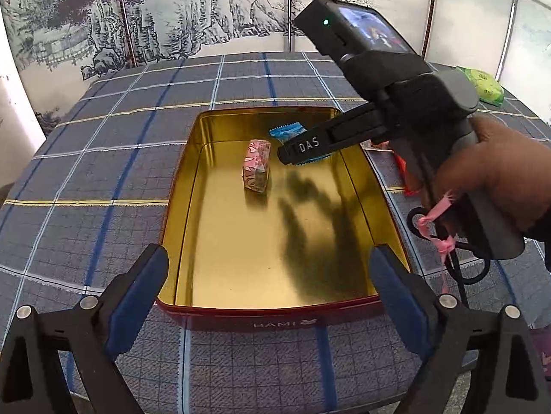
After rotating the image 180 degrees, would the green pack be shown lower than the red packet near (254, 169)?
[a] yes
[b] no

[a] yes

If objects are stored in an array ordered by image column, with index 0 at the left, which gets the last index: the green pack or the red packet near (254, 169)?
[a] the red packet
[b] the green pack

[b] the green pack

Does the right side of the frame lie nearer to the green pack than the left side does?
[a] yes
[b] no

[a] yes

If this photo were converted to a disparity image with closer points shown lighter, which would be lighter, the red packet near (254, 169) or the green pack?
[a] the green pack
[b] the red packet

[b] the red packet

